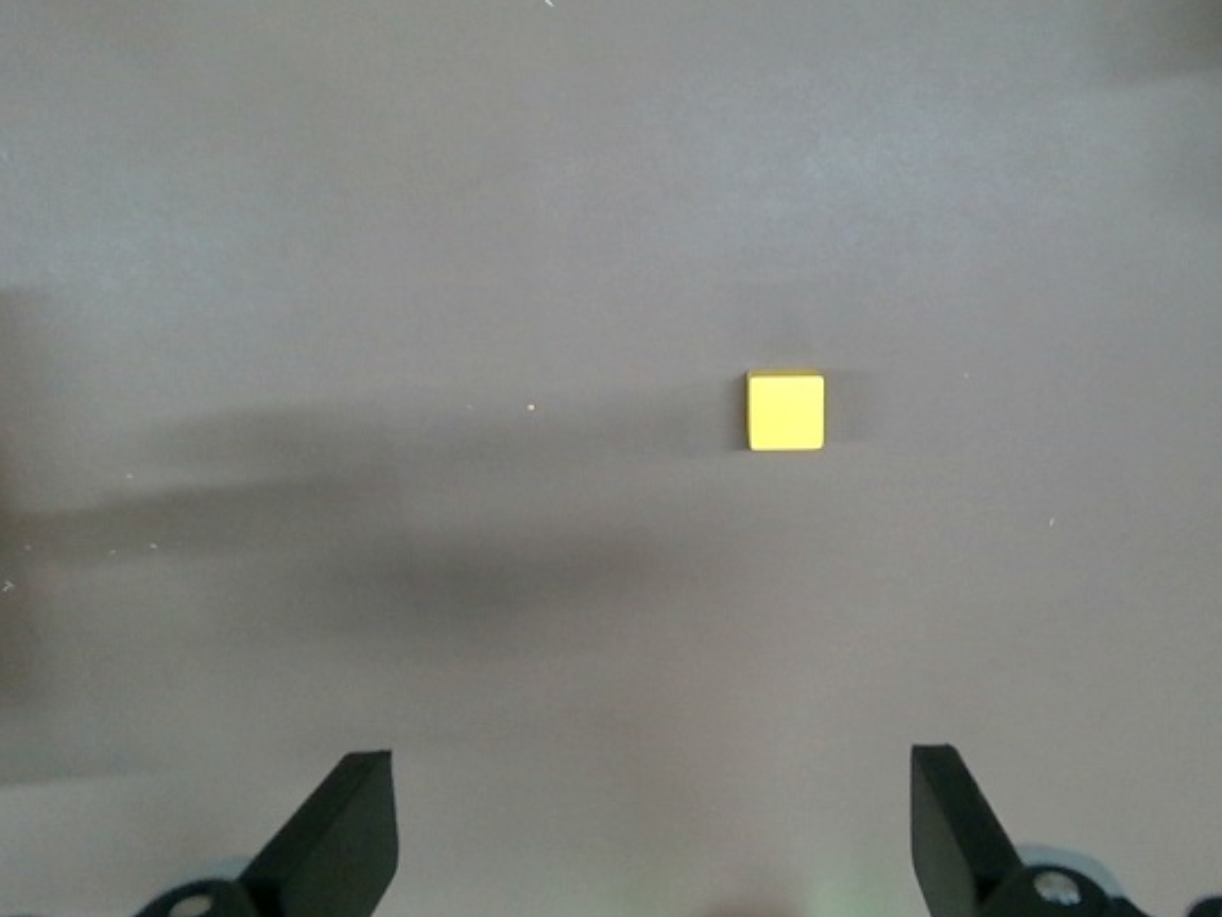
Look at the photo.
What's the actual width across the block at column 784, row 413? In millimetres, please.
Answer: About 53 mm.
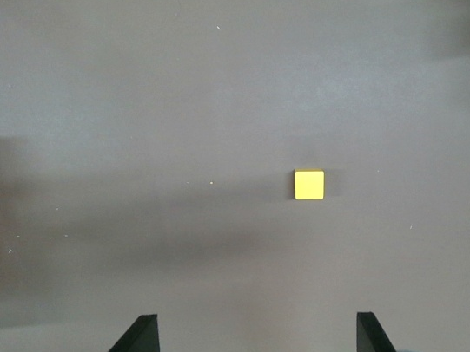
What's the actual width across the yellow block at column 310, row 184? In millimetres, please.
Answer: About 53 mm.
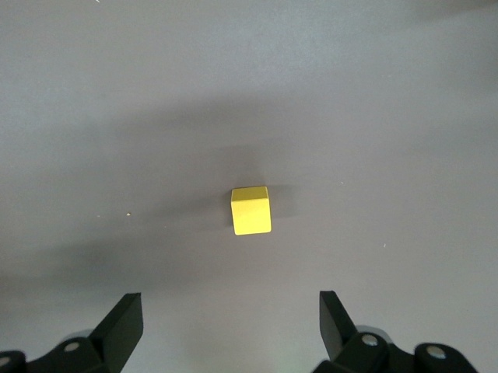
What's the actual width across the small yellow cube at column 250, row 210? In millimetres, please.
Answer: About 51 mm.
